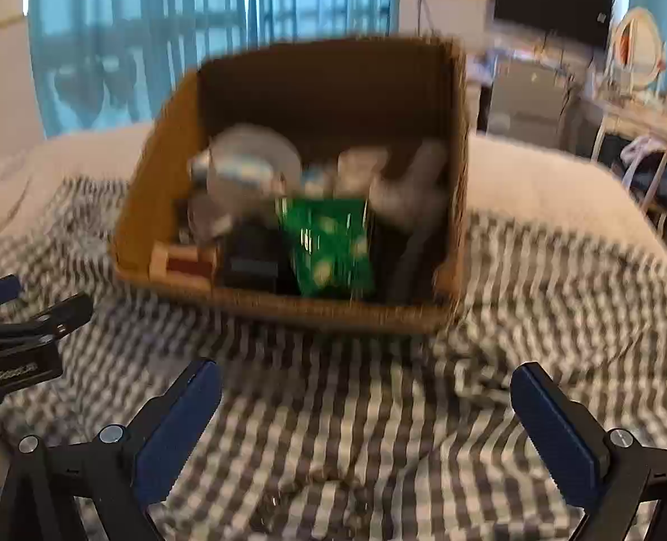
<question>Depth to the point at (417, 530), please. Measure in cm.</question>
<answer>It's about 17.1 centimetres away.</answer>
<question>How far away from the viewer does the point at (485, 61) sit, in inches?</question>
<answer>Looks like 59.4 inches.</answer>
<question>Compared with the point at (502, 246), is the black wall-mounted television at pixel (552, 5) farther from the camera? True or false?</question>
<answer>True.</answer>
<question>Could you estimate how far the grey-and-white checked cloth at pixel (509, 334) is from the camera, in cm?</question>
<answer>Depth: 26.8 centimetres.</answer>
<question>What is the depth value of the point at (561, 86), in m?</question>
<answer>About 1.277 metres from the camera.</answer>
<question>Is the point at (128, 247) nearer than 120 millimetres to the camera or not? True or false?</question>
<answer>False.</answer>
